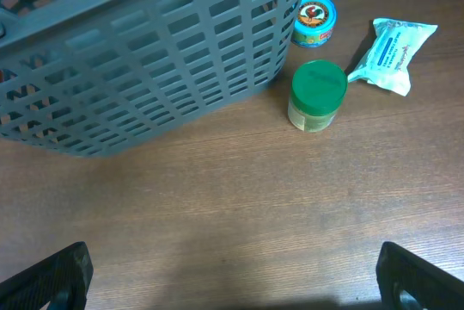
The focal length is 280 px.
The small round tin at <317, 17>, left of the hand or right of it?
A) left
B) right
B
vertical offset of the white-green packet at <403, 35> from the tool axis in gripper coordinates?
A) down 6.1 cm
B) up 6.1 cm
B
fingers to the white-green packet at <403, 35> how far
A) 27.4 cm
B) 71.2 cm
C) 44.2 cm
C
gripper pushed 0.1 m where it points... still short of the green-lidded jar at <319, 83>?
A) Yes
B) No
A
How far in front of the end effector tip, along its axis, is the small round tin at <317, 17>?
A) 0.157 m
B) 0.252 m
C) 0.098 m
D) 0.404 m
D
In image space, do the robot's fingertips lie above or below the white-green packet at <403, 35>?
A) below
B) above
A
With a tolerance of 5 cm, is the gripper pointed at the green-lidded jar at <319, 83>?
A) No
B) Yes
A
